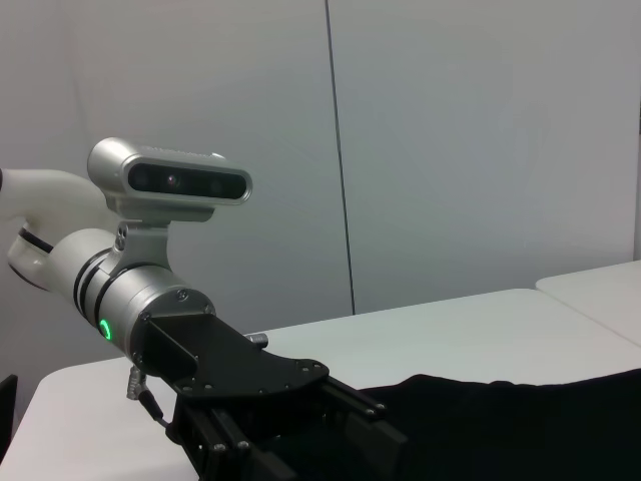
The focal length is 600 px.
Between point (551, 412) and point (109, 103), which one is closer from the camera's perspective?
point (551, 412)

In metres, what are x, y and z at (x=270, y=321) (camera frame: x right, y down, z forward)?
(-0.086, 0.122, 0.942)

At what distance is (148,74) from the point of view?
0.818m

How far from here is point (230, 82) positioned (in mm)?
822

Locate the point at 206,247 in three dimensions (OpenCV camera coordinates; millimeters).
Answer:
(-178, 6, 901)

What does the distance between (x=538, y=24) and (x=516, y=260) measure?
310 millimetres

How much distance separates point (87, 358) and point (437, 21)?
70.5 centimetres

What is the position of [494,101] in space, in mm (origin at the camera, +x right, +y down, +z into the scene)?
(218, -184, 794)

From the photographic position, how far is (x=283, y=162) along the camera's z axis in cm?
86.1

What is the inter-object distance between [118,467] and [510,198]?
592 millimetres

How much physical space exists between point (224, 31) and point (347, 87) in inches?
6.89

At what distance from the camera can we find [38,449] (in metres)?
0.517

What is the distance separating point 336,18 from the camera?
782 millimetres

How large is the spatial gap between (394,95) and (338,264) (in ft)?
0.853

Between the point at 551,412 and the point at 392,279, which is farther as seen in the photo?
the point at 392,279

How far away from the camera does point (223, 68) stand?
0.815 meters

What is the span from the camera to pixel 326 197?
876 mm

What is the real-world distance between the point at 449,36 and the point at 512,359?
41.7 cm

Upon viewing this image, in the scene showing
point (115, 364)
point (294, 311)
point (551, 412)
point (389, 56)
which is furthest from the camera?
point (294, 311)

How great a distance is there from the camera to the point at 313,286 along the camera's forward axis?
925 mm

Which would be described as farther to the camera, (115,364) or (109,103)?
(109,103)

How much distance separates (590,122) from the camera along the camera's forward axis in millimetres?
793

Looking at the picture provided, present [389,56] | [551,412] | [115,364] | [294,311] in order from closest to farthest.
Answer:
1. [551,412]
2. [115,364]
3. [389,56]
4. [294,311]
